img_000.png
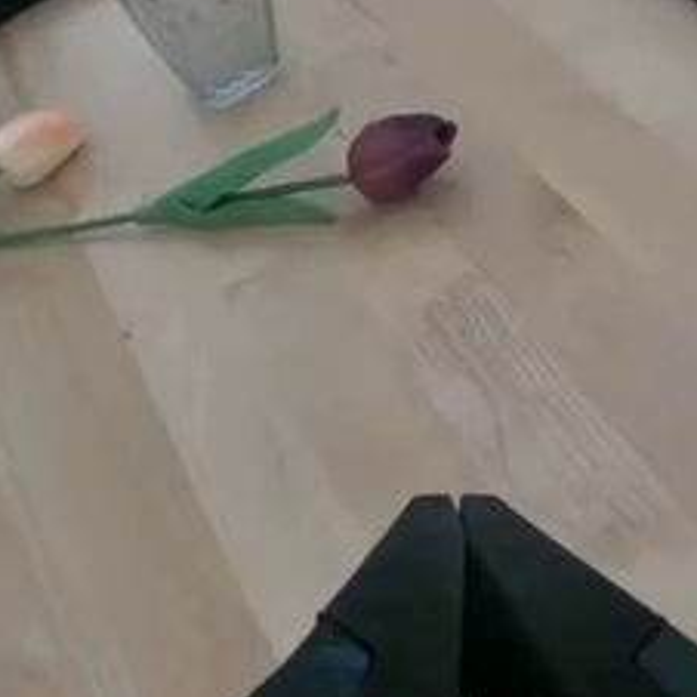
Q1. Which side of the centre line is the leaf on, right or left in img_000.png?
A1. Left

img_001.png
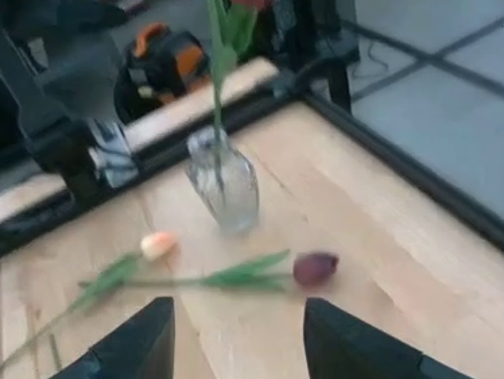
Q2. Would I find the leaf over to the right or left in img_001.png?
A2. Left

